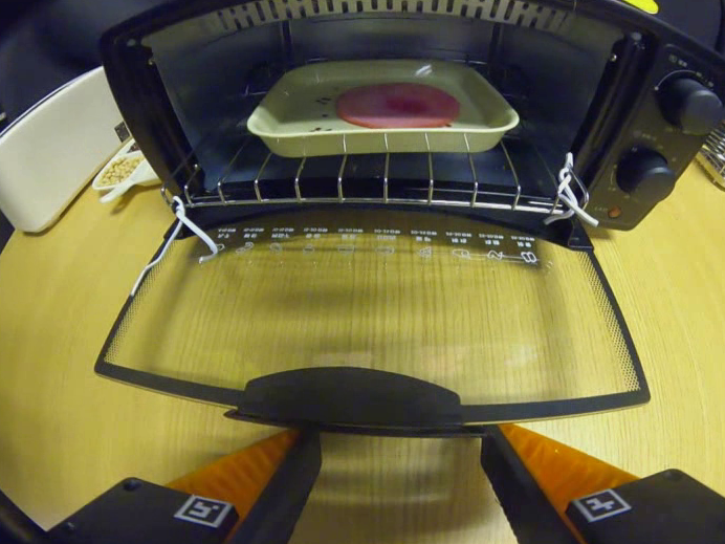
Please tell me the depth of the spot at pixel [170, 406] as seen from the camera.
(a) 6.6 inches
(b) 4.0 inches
a
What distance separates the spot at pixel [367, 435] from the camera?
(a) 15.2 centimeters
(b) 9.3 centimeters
a
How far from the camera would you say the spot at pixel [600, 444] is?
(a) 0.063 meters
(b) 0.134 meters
b
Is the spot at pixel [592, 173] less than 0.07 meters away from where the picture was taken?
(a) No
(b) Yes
a
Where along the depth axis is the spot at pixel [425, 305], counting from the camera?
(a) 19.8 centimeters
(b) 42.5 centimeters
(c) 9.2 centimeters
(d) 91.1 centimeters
a
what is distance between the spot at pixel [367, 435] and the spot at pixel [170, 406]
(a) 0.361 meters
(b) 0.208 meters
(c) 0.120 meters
c
